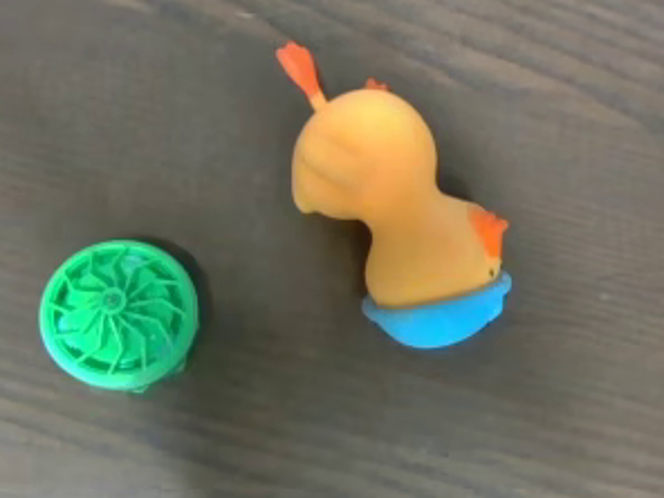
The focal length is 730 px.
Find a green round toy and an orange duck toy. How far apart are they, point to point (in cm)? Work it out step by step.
Green round toy: pixel (120, 294), depth ≈ 24.4 cm
Orange duck toy: pixel (364, 158), depth ≈ 25.1 cm
Difference in the image plane ≈ 9.4 cm
Depth difference = 25.1 − 24.4 = 0.7 cm
Straight-line distance = √(difference in the image plane² + depth difference²) = √(9.4² + 0.7²) = 9.4 cm
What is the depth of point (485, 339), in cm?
29.2
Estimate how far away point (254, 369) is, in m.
0.274
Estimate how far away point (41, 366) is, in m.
0.261
